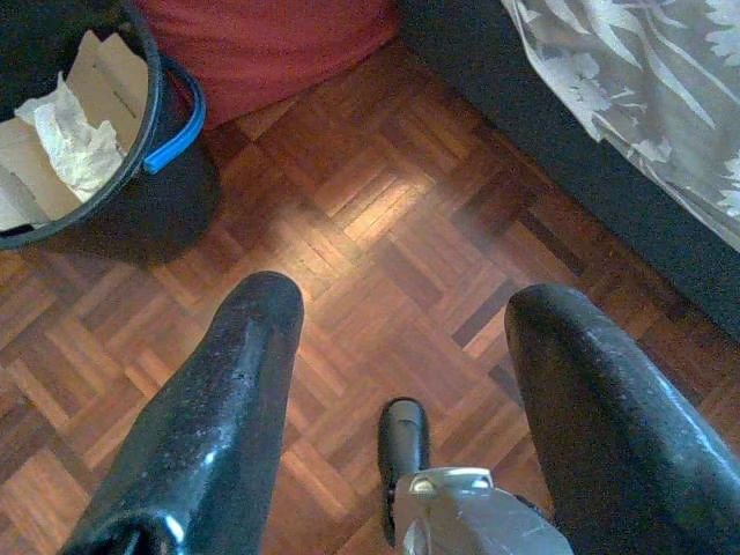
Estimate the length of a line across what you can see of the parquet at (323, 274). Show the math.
Physical size ≈ 57.8 cm
Endpoints: (279, 105), (379, 484)
Size in the image = √((379 - 279)² + (484 - 105)²) = 392 px
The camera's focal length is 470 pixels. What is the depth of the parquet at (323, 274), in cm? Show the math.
Distance = focal length · physical size / size in the image = 470 · 57.8 / 392 = 69.3 cm
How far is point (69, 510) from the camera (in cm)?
65.6
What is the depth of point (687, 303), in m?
0.668
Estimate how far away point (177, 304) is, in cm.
69.3
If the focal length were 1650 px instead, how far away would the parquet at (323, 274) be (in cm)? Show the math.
Distance = focal length · physical size / size in the image = 1650 · 57.8 / 392 = 243.3 cm
